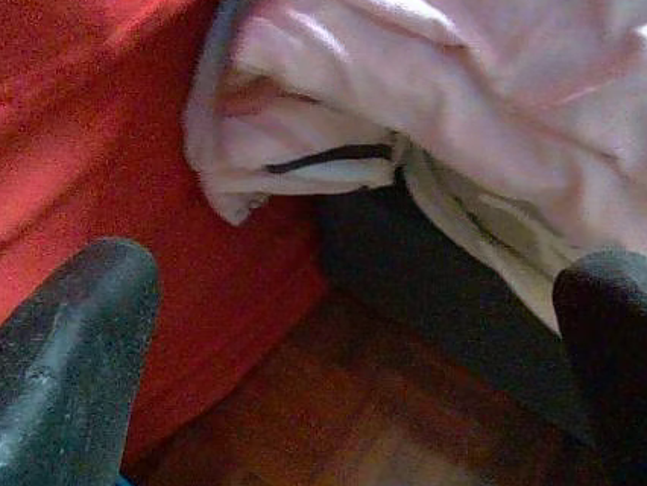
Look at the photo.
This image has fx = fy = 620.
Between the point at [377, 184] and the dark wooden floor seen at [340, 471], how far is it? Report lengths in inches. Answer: 12.1 inches
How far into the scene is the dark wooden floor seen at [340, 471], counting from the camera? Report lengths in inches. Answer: 22.4 inches
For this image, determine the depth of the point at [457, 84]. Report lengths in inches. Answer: 10.4 inches
